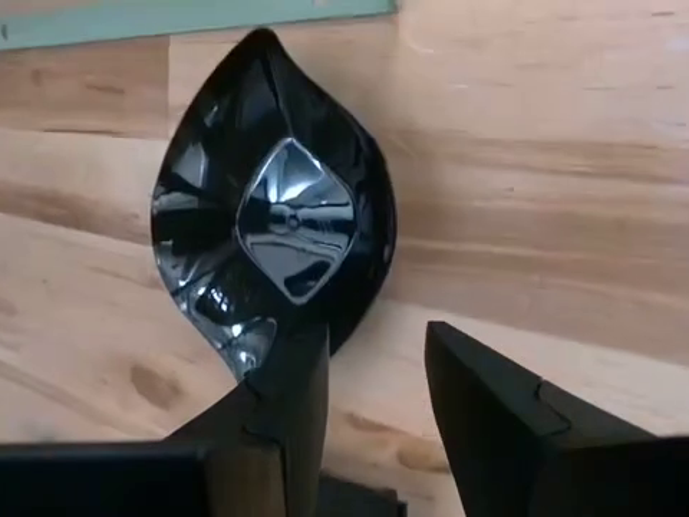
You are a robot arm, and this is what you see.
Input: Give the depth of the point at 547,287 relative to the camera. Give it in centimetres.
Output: Around 12.8 cm.
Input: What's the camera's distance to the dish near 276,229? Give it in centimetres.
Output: The camera is 13.4 cm from the dish near 276,229.
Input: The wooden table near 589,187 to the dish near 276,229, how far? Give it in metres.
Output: 0.084 m or so.
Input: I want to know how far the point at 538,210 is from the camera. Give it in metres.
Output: 0.126 m from the camera.
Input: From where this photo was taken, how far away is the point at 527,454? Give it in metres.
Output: Roughly 0.061 m.
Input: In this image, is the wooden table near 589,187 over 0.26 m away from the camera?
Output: No
